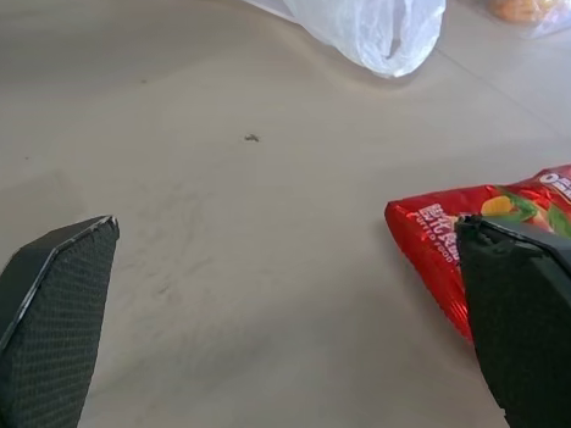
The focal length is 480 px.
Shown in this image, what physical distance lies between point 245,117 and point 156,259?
114mm

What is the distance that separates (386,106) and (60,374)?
29.0cm

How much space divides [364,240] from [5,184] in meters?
0.179

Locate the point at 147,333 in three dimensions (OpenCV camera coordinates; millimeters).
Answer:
(-55, 48, 190)

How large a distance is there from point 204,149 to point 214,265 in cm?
7.6

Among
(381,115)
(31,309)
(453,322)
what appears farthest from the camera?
(381,115)

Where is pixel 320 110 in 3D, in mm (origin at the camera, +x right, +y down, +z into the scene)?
(22, -66, 309)

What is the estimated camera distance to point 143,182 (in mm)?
239

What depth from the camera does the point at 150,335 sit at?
18.9 cm

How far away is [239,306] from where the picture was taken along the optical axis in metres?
0.205

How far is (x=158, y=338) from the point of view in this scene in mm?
189

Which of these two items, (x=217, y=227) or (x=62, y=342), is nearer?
(x=62, y=342)

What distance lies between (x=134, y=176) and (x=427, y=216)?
143 mm

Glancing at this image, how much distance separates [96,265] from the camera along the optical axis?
8.9cm

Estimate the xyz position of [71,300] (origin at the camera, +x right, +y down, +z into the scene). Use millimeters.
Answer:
(-34, 14, 75)

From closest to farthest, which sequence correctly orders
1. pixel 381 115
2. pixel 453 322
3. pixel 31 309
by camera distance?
pixel 31 309
pixel 453 322
pixel 381 115

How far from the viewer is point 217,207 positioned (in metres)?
0.238

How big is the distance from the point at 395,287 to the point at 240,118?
0.434 ft

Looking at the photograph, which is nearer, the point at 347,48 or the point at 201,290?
the point at 201,290

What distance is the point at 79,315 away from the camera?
0.079 meters

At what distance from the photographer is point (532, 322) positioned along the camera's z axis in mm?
76

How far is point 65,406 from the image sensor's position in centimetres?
7.2

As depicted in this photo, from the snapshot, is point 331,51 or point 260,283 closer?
point 260,283
